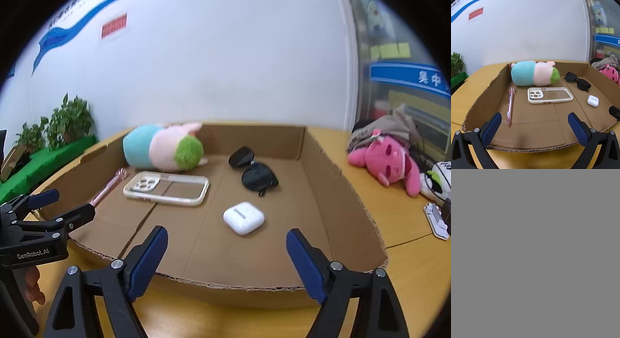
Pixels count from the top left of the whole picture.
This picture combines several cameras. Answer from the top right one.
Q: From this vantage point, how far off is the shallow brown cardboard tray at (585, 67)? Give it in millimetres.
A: 393 mm.
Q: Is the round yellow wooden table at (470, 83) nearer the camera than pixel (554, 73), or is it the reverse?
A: Pixel (554, 73).
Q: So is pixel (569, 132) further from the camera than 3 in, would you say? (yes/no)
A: Yes.
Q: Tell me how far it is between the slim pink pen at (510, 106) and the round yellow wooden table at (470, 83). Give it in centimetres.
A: 40.7 cm.
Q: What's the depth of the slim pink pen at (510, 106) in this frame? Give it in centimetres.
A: 20.9 cm.
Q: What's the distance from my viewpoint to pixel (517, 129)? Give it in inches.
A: 6.2 in.
